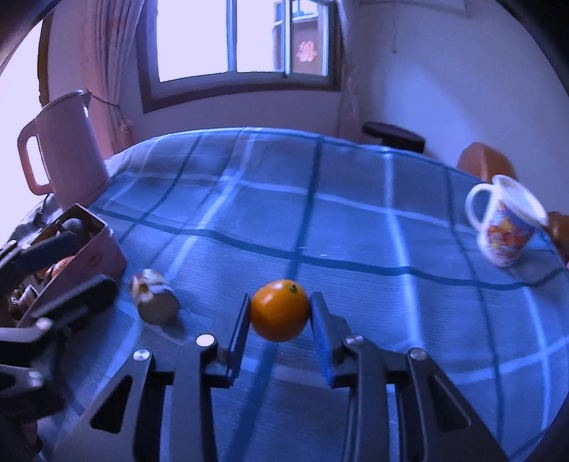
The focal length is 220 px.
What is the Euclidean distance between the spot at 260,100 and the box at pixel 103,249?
150.8 centimeters
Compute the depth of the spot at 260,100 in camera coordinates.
127.8 centimeters
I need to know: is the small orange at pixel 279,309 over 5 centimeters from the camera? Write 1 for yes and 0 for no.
1
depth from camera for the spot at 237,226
22.2 centimeters
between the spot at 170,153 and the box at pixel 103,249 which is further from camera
the spot at 170,153
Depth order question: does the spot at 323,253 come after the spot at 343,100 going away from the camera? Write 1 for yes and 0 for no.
0
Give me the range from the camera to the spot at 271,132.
30.8 centimeters
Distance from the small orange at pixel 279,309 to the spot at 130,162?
43.3 centimeters
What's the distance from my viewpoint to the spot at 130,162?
34.6 centimeters
